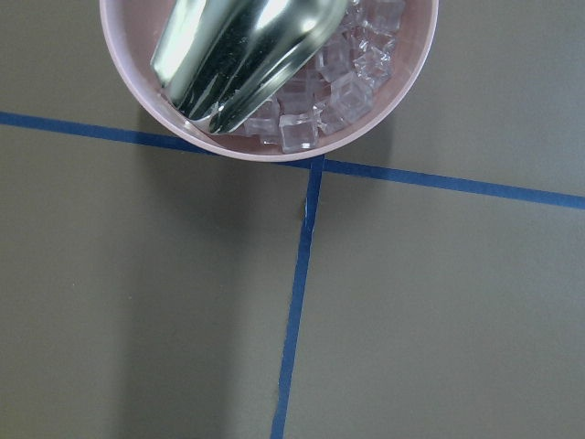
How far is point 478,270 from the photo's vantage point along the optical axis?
343mm

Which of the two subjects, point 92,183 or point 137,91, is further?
point 92,183

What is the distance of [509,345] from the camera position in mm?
343

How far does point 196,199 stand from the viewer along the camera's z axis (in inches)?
13.44

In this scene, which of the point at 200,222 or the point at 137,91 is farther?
the point at 200,222

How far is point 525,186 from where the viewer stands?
0.34 m

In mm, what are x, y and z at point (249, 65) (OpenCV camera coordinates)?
(-29, -99, 274)

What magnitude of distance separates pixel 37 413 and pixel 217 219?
0.692ft

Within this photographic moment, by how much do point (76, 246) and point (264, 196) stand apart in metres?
0.16

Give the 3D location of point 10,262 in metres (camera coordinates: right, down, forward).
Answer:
(-0.228, 0.035, 0.339)

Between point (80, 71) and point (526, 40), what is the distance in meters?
0.37

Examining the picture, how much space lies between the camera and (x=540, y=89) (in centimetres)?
34.7

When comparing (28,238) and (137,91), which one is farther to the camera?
(28,238)

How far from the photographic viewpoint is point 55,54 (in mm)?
343

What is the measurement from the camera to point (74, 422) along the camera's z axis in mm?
337

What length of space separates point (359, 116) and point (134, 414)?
289mm

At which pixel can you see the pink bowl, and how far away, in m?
(403, 82), 0.256 m

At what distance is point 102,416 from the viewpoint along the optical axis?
0.34m
